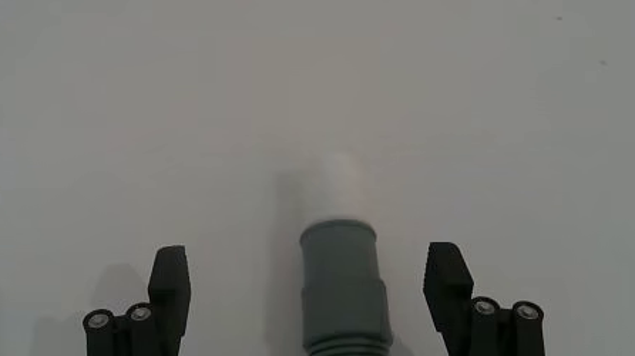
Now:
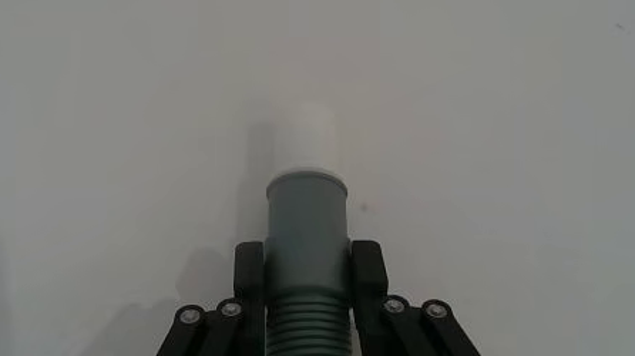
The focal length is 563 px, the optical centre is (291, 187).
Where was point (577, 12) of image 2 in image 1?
[563, 50]
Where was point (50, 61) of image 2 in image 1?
[71, 120]
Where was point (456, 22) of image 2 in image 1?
[450, 65]
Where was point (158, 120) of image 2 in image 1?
[176, 172]
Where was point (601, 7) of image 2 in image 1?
[585, 45]
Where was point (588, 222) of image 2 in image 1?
[586, 251]
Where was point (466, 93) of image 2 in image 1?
[464, 133]
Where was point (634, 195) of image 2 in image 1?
[627, 223]
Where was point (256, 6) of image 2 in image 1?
[262, 59]
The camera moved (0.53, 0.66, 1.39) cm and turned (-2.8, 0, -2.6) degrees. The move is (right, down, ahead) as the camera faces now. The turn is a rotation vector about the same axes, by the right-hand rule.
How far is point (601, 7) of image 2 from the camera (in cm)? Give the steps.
Same point in image 1: (585, 45)
Lens distortion: small
Without the rotation = (585, 45) rotated by (2.8, 0, 2.6) degrees = (596, 29)
Parallax in y = 29 - 7 = 22 px
Pixels from centre = 29 - 187 = -158 px
Depth = (focal length * move down - pixels from centre * move ahead) / parallax = (563 * 0.66 - (-158) * 1.39) / 22 = (371.58 - (-219.62)) / 22 = 591.2 / 22 = 26.9 cm
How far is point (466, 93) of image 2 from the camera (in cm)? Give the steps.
Same point in image 1: (464, 133)
Lens distortion: small
Without the rotation = (464, 133) rotated by (2.8, 0, 2.6) degrees = (468, 113)
Parallax in y = 113 - 93 = 20 px
Pixels from centre = 113 - 187 = -74 px
Depth = (focal length * move down - pixels from centre * move ahead) / parallax = (563 * 0.66 - (-74) * 1.39) / 20 = (371.58 - (-102.86)) / 20 = 474.44 / 20 = 23.7 cm
